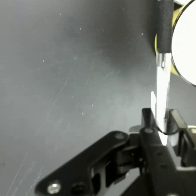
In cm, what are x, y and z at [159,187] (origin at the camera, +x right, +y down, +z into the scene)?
(2.2, 3.2, 7.2)

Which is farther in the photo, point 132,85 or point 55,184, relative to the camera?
point 132,85

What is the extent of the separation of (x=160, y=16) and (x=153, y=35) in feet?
0.502

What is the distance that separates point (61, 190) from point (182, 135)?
80mm

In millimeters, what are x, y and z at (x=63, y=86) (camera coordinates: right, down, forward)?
(-47, -16, 295)

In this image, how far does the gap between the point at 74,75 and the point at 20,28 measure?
8.8 centimetres

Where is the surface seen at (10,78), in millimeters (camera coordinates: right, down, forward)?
(-116, -25, 292)

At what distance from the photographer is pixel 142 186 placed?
8.4 cm

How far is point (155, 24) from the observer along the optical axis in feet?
0.890

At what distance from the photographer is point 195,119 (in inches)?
12.18

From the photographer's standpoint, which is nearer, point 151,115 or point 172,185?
point 172,185

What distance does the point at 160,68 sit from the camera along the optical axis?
0.469 ft

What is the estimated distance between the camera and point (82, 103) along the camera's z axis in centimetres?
30.2

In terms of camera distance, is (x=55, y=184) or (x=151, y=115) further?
(x=151, y=115)

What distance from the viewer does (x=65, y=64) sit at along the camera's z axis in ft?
0.941

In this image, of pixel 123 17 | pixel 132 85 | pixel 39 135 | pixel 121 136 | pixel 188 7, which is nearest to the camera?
pixel 121 136

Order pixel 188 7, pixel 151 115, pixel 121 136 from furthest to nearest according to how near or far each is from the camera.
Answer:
pixel 188 7
pixel 151 115
pixel 121 136

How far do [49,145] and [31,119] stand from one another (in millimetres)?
48

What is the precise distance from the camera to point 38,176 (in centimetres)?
33.4

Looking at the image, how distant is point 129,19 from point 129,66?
0.063 m

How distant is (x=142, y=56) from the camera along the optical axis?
0.283 metres

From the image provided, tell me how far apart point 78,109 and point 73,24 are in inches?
4.54

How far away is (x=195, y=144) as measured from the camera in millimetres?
105
